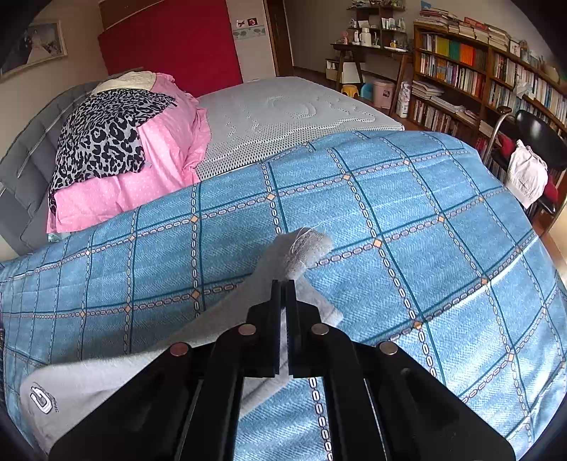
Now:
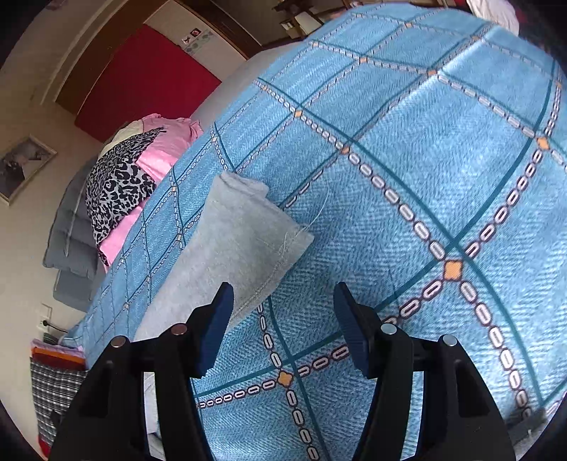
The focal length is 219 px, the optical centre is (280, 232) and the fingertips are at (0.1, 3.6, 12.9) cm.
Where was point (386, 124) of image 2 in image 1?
[446, 314]
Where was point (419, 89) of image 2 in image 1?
[473, 295]
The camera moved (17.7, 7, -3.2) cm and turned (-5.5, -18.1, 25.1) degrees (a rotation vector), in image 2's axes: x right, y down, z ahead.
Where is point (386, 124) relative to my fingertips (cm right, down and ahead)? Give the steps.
Same point in image 1: (446, 314)
Lens distortion: too large to triangulate
Depth by eye ≈ 15.1 cm
Right of the camera ≈ 8.8 cm
Down from the camera ≈ -9.0 cm
Offset = (right, down, depth) − fingertips = (8.8, -9.0, 15.1) − (0.1, 3.6, 12.9) = (8.7, -12.6, 2.2) cm
Between the fingers? no
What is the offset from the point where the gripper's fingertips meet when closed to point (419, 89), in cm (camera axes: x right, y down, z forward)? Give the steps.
Same point in image 1: (473, 295)
Lens distortion: too large to triangulate
Depth by eye ≈ 13.7 cm
Right of the camera ≈ 12.6 cm
Down from the camera ≈ -13.0 cm
Offset = (right, down, depth) − fingertips = (12.6, -13.0, 13.7) − (0.1, 3.6, 12.9) = (12.5, -16.6, 0.8) cm
Between the fingers? no
